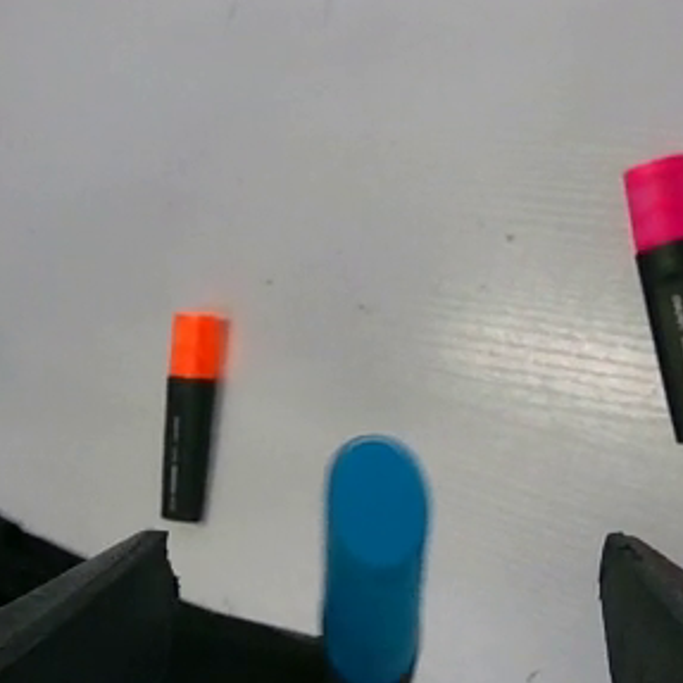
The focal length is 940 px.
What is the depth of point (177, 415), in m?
0.467
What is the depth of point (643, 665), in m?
0.120
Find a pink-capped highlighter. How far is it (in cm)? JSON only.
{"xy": [677, 260], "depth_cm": 33.6}
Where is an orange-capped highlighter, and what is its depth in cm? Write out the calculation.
Location: (201, 336)
Edges: (182, 521), (202, 312)
Size in pixels = sqrt((202 - 182)**2 + (521 - 312)**2) = 210 px
Real size ~ 10.4 cm
Depth = focal length * real size / size in pixels = 940 * 10.4 / 210 = 46.6 cm
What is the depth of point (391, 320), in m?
0.418
